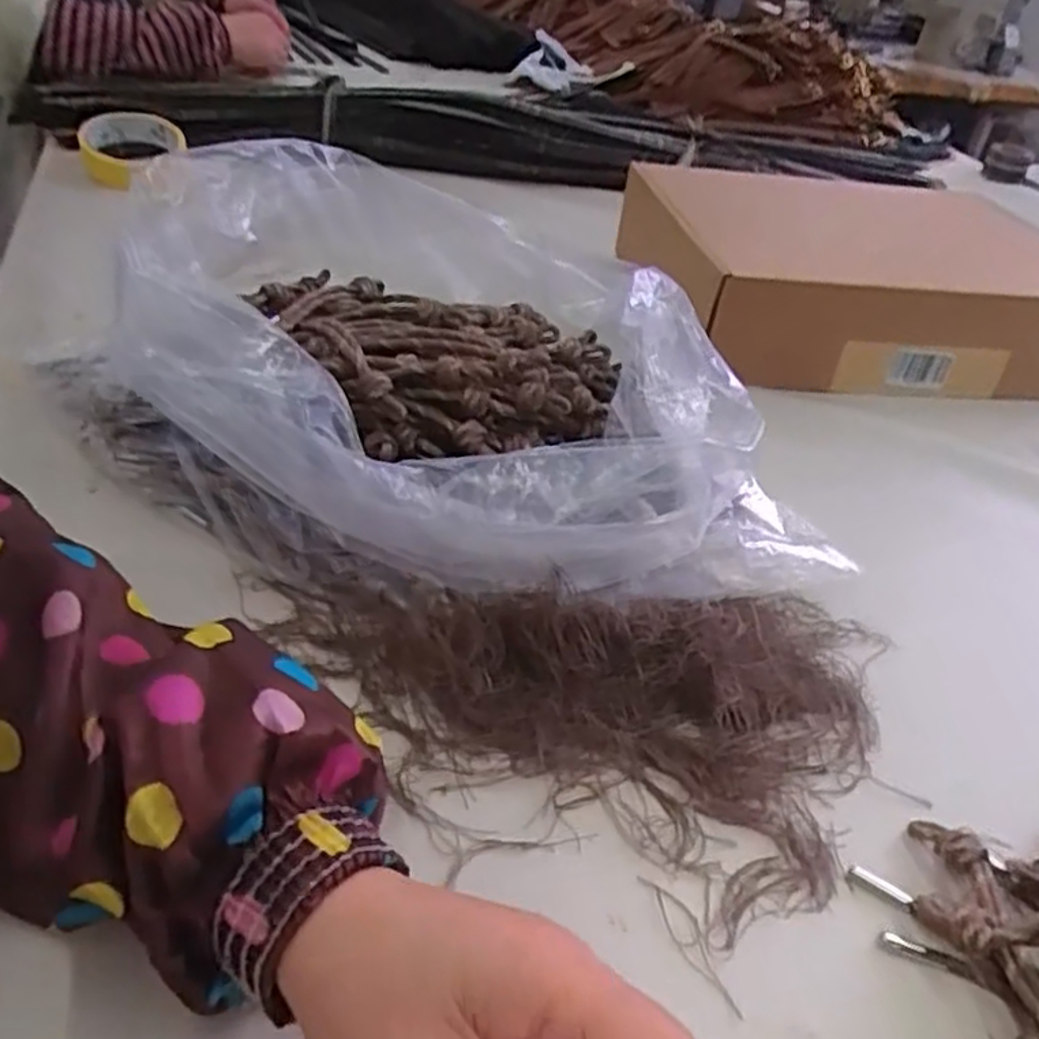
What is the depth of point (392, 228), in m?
0.439
